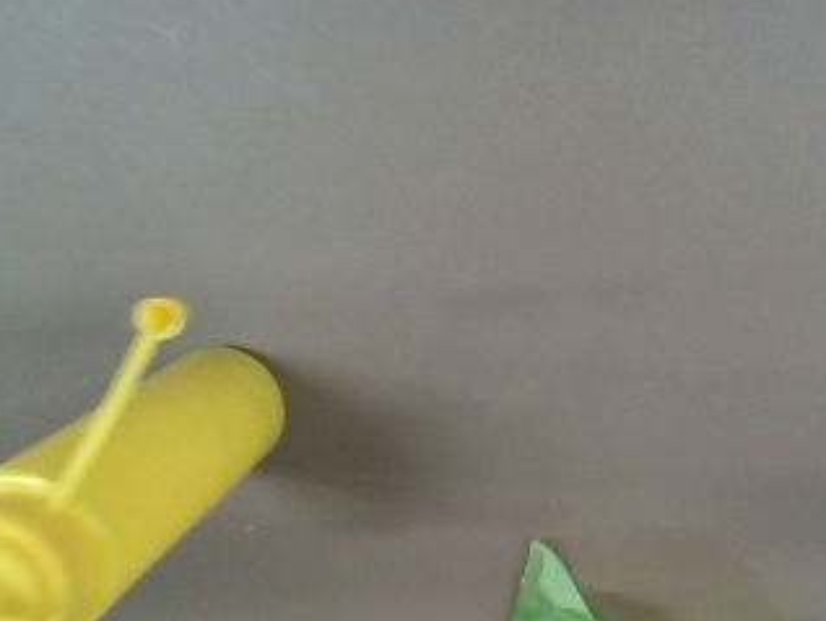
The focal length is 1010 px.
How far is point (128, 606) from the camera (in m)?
0.415
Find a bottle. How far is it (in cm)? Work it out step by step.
Location: (40, 539)
Opposite edges: (17, 456), (138, 577)
Size in pixels = √((138 − 17)² + (577 − 456)²) = 171 px
Real size ≈ 4.4 cm
Distance = focal length × real size / size in pixels = 1010 × 4.4 / 171 = 26.0 cm
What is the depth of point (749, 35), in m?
0.330
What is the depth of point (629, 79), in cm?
33.7
